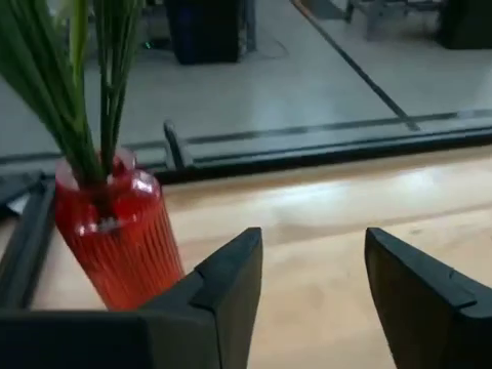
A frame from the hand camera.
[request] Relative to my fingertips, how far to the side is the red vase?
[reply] left by 9.5 centimeters
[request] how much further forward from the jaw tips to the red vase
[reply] 4.8 centimeters
